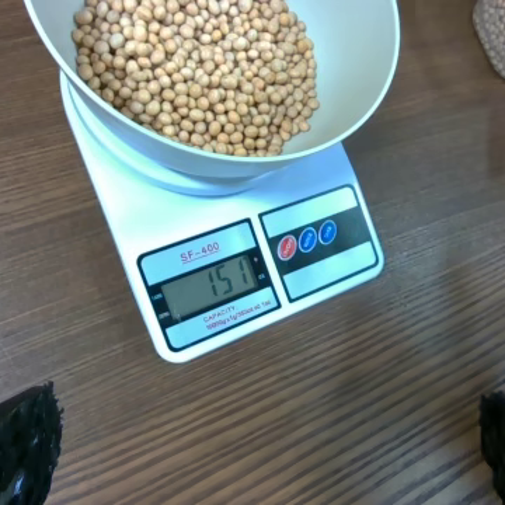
> For the tool to point directly at the white bowl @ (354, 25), does it move up or down in the camera picture? Return JSON.
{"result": "up"}
> Given the gripper's current pointing direction, how far ahead of the fingertips is the display? (in centimeters) Return JSON.
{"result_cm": 15.1}
> How much further along its pointing direction must the tool tip go to reach the level of the white kitchen scale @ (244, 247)? (in centimeters) Return JSON.
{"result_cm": 16.7}
> side-to-side offset of the display from fingertips
(in centimeters) Return JSON. Positive means right.
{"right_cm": -3.8}
